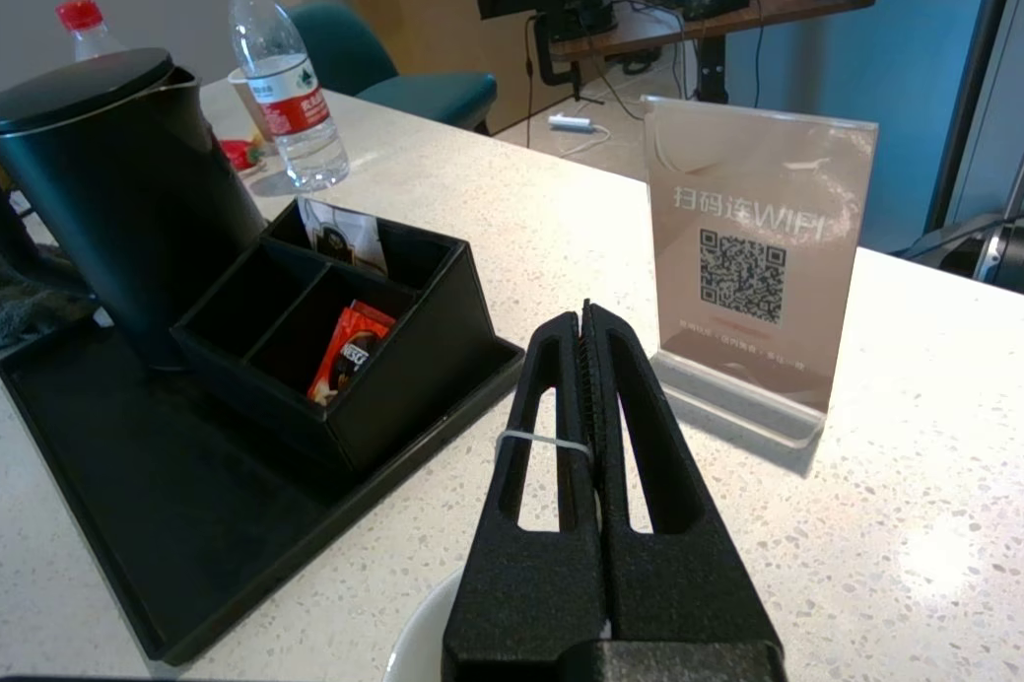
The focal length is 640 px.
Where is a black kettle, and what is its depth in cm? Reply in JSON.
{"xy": [96, 132], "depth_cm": 37.5}
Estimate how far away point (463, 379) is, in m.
0.383
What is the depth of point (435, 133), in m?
0.733
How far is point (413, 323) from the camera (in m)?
0.335
